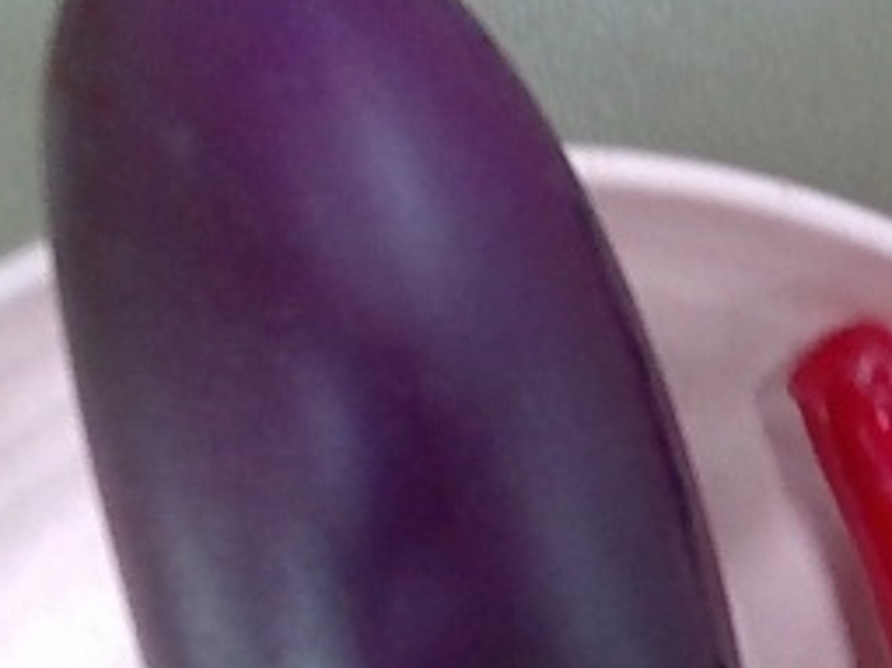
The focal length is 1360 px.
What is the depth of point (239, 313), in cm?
9.2
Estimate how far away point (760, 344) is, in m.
0.150
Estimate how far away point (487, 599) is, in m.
0.093
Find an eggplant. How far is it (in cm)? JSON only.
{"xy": [400, 508], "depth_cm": 9.2}
